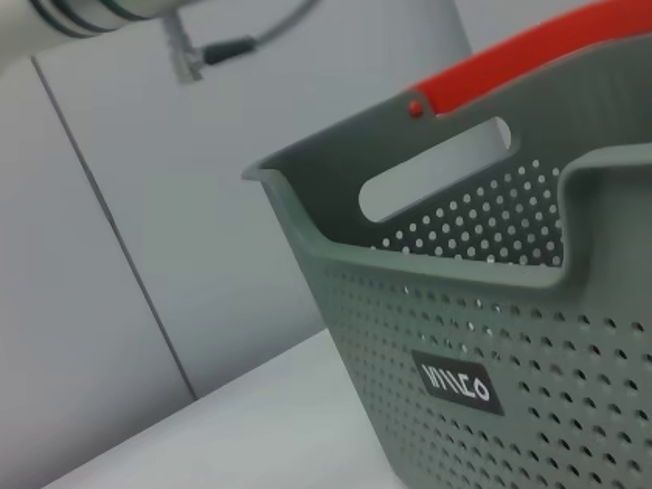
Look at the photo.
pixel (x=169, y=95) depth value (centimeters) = 80.7
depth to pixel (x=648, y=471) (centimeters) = 29.3
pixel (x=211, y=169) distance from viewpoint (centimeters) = 82.9
